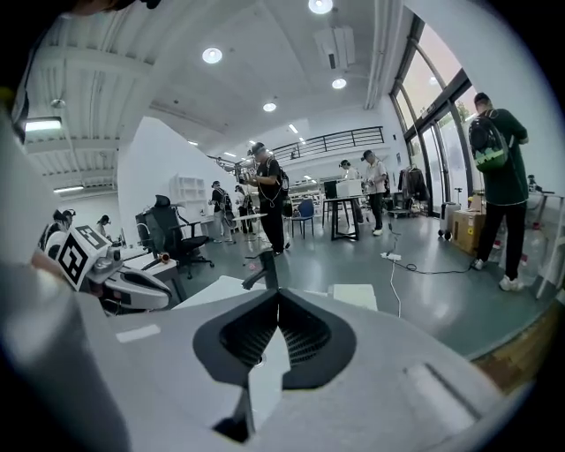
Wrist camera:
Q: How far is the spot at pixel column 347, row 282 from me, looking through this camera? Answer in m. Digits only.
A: 1.09
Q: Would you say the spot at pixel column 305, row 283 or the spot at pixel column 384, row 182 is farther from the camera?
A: spot at pixel column 384, row 182
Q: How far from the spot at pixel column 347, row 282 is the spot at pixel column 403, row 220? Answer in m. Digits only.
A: 3.10
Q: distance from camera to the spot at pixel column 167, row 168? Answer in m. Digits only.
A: 2.71
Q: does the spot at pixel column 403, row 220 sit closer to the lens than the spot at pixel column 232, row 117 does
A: Yes
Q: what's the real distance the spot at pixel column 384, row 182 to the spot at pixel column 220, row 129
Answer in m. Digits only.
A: 7.68
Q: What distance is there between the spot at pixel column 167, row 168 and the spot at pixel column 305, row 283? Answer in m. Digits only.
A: 4.05
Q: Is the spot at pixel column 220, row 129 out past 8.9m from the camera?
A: No
